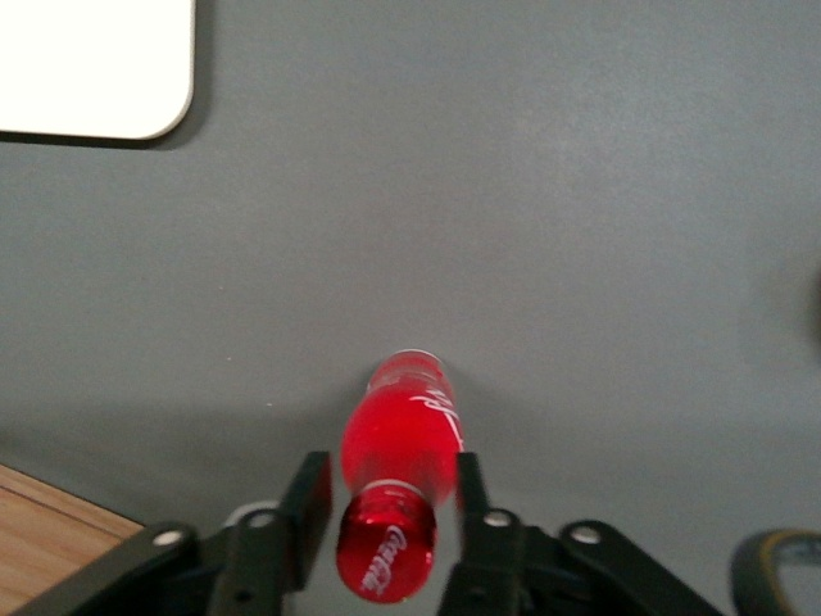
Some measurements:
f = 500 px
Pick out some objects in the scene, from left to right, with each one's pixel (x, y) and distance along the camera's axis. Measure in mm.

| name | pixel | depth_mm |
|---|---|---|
| wooden board | [46, 533] | 281 |
| black ring-shaped object | [756, 584] | 275 |

